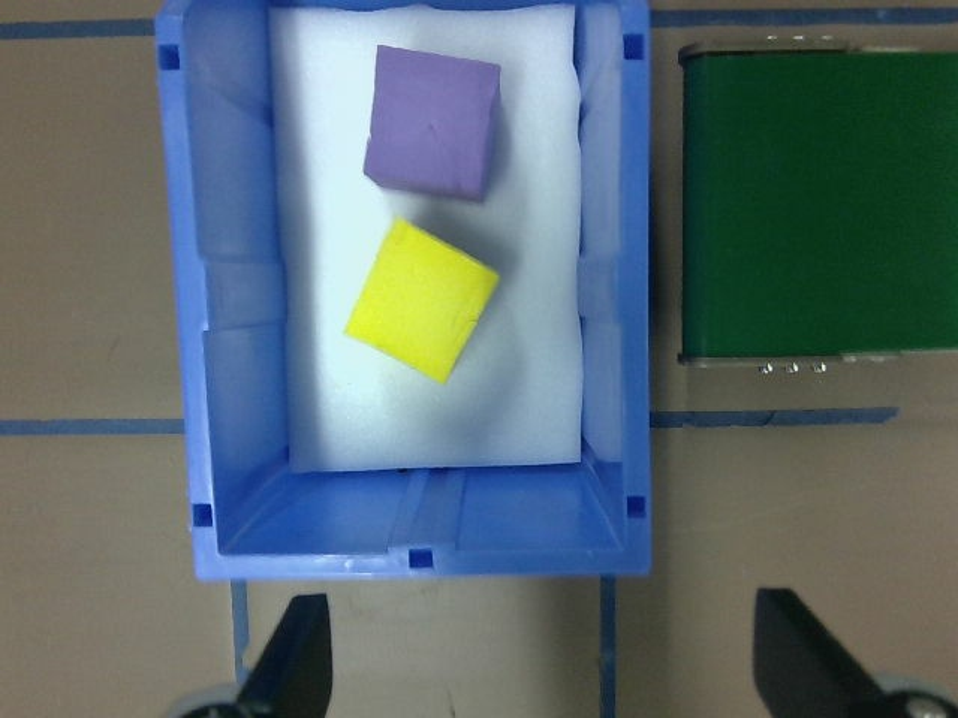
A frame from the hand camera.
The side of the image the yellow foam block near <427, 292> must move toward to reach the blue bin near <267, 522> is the left.
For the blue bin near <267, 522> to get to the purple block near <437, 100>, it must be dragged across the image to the right.
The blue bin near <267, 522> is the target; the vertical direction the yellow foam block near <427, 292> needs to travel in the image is down.
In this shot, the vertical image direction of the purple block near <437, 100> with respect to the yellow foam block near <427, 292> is up.
